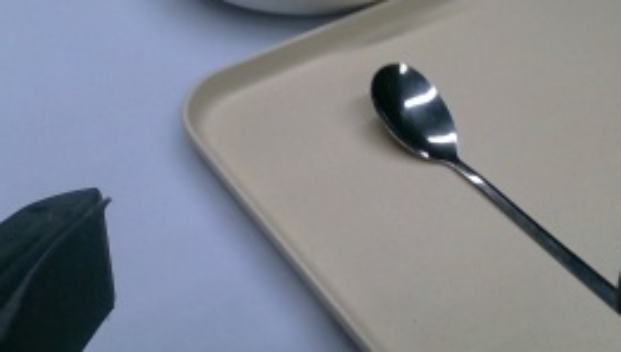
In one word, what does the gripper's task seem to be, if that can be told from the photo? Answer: Grasping
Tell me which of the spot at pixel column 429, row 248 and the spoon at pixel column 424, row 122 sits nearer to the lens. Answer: The spot at pixel column 429, row 248.
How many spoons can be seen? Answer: There is one spoon in view.
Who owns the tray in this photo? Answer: The photo can't tell us who owns the tray.
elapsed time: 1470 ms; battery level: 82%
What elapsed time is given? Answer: The elapsed time given is 1470 ms.
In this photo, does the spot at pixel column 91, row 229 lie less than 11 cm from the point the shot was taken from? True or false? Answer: True.
